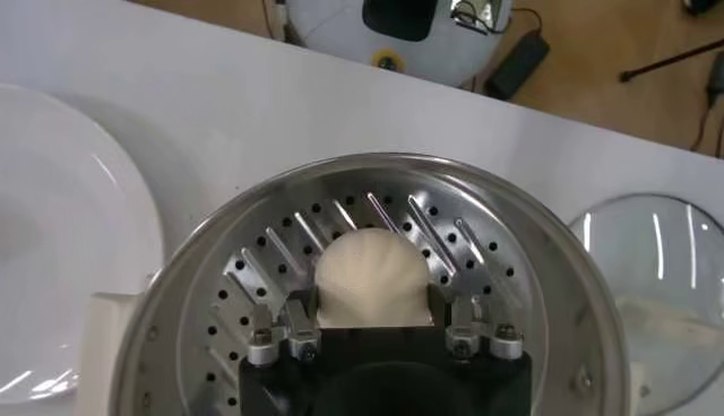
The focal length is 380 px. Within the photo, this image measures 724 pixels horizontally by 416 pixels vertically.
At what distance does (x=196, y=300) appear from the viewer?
260 millimetres

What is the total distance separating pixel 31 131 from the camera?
36.6 centimetres

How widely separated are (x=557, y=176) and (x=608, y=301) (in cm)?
25.5

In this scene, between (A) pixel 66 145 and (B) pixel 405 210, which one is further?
(A) pixel 66 145

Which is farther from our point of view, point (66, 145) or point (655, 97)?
point (655, 97)

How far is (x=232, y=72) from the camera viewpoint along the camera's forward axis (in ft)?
1.289

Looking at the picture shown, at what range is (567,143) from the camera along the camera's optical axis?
1.433 feet

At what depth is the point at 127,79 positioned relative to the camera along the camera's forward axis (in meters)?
0.382

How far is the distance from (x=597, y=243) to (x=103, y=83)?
578mm

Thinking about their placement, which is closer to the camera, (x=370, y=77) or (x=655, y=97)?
(x=370, y=77)

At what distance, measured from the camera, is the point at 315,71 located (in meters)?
0.402

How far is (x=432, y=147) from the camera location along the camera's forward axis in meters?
0.424

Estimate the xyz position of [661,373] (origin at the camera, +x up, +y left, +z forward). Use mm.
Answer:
(-203, -372, 469)

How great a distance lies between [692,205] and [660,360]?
197 mm

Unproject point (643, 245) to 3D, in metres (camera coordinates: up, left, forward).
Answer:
(-0.041, -0.339, 0.455)

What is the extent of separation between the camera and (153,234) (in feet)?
1.238

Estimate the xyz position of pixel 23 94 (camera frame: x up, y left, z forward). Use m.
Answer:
(0.111, 0.324, 0.352)

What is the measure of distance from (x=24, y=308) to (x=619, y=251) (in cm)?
67.2

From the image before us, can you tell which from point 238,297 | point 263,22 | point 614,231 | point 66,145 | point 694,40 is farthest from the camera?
point 694,40

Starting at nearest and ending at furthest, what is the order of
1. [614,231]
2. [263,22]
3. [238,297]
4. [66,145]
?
[238,297] < [66,145] < [614,231] < [263,22]

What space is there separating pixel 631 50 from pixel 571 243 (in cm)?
146.4

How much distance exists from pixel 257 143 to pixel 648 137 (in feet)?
4.812

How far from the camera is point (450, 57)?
95.1cm
